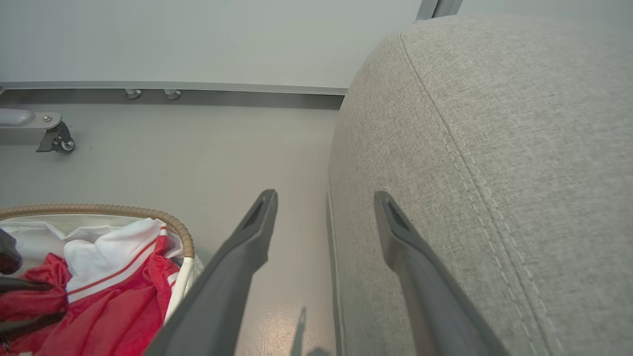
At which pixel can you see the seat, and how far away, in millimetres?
[494, 148], 126 millimeters
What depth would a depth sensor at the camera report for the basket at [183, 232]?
Around 270 millimeters
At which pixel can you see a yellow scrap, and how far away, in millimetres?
No yellow scrap in this image
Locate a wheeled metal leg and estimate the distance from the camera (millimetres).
[57, 141], 465 millimeters
